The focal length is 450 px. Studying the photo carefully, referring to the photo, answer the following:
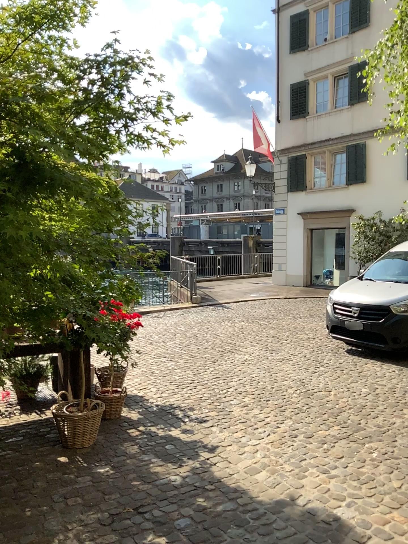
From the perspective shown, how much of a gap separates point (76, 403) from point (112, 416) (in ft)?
1.47

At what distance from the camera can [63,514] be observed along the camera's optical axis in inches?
104

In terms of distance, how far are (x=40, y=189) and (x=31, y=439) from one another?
8.56ft

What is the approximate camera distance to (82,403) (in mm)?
3922

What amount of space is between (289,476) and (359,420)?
4.15 feet

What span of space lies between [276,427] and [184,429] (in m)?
0.81

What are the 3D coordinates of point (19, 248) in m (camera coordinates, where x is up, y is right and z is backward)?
(0.11, -0.91, -2.20)

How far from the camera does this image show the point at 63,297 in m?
2.57

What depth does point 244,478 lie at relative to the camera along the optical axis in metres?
3.07

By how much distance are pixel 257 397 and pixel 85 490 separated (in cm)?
234

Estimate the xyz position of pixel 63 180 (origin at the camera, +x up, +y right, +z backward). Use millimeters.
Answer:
(387, -609, -1947)

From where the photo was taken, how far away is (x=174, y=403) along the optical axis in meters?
4.76

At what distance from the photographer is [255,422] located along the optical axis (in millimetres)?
4102

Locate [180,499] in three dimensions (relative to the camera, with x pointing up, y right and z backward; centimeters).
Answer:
(-141, -15, -279)

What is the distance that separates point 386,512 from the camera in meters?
2.62

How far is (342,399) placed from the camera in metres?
4.58

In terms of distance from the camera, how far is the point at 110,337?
2.80m
